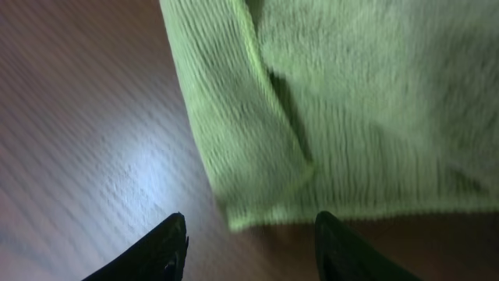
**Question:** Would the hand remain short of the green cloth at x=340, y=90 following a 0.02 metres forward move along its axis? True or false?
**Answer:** true

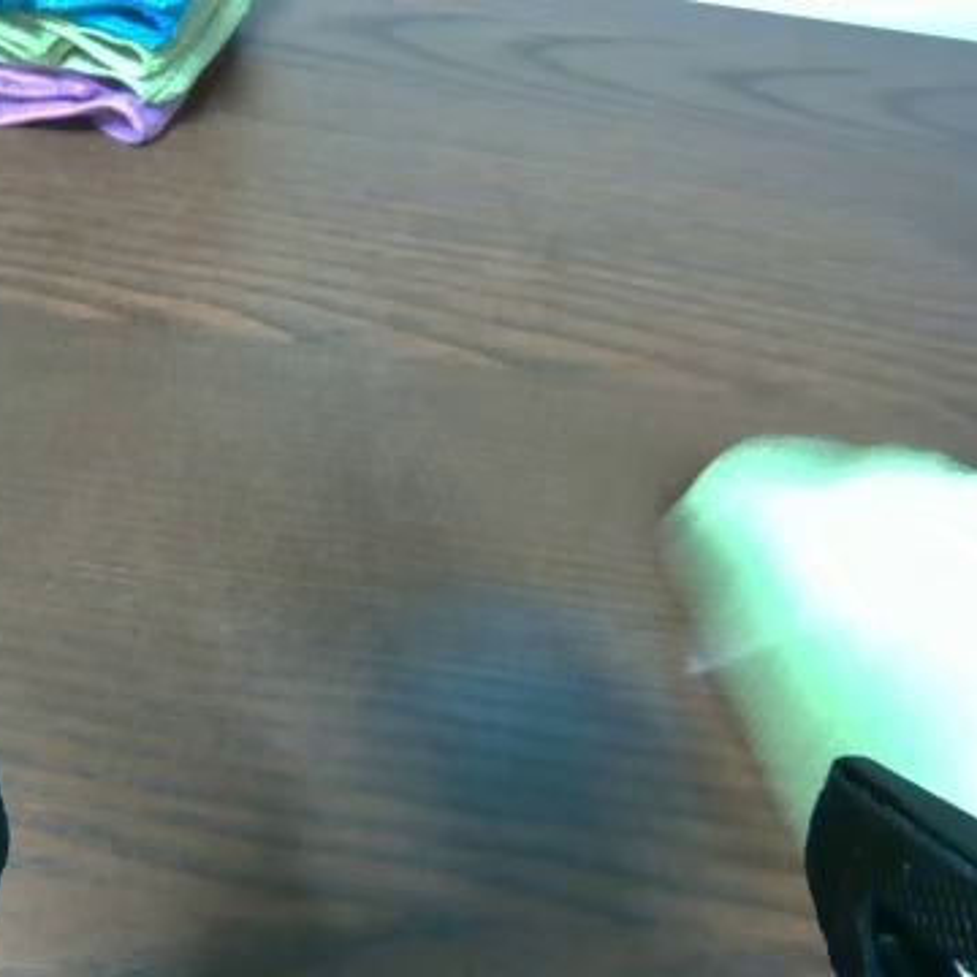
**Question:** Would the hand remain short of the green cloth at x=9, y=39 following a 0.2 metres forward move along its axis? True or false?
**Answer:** true

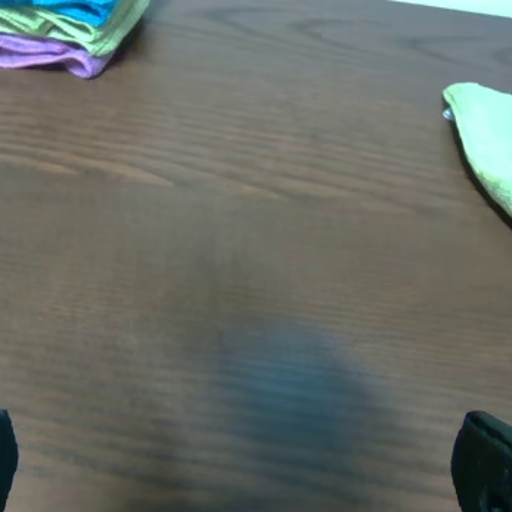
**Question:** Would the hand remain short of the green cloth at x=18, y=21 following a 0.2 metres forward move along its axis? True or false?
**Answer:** true

